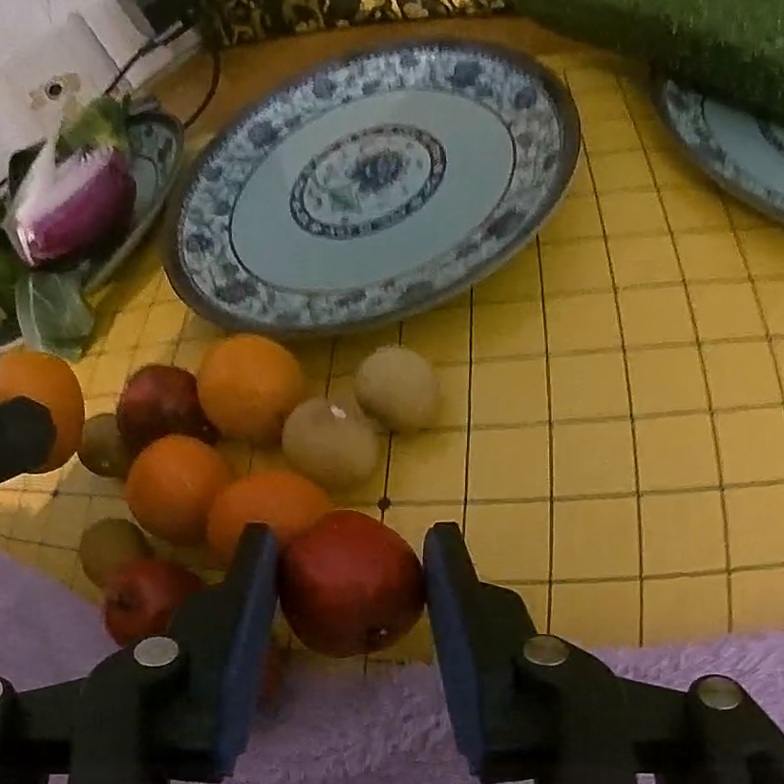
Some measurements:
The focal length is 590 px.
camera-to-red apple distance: 111 mm
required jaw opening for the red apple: 31 mm
